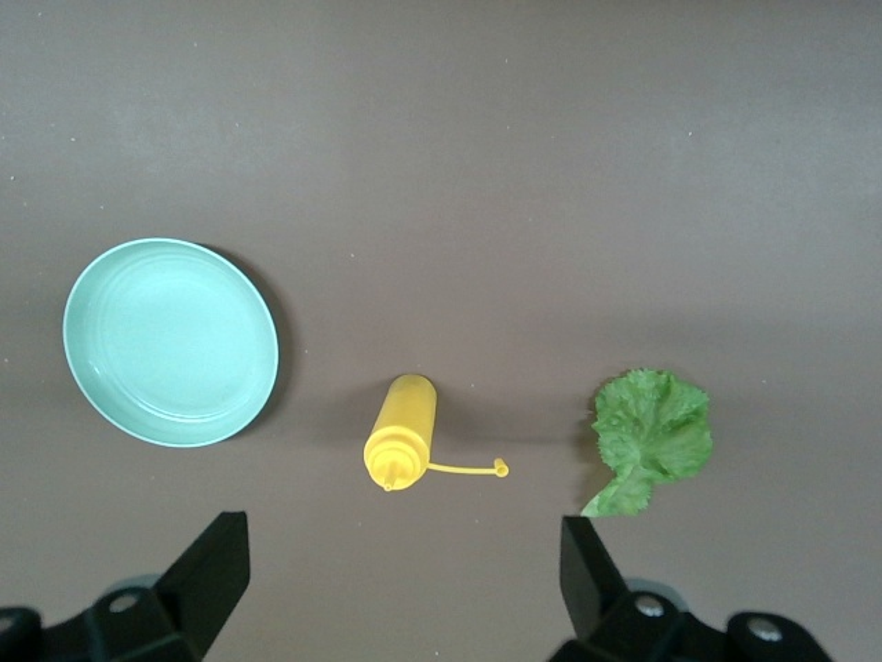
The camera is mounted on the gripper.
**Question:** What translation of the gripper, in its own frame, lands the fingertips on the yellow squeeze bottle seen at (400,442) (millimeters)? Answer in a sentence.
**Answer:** In the end effector's own frame, reaching the yellow squeeze bottle seen at (400,442) takes a move of 18 millimeters to the left, 40 millimeters down and 205 millimeters forward.

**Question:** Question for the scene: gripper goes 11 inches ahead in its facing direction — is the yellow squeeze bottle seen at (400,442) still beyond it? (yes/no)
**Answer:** no

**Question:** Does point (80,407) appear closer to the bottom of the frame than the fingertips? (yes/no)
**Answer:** No.

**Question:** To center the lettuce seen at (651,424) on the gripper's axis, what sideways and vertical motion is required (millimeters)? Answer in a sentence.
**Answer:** The sideways and vertical offset from the gripper's axis to the lettuce seen at (651,424) is 213 millimeters to the right and 68 millimeters down.

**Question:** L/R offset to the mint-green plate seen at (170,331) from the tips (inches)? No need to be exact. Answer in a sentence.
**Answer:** The left/right displacement of the mint-green plate seen at (170,331) relative to the tool tip is 10 inches to the left.

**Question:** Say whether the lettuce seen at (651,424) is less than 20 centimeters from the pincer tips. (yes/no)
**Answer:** no

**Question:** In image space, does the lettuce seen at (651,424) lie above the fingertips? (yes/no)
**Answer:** Yes.

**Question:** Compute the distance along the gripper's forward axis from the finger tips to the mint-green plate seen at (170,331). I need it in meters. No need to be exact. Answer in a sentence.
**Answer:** The forward distance from the fingertips along the tool axis to the mint-green plate seen at (170,331) is 0.34 meters.

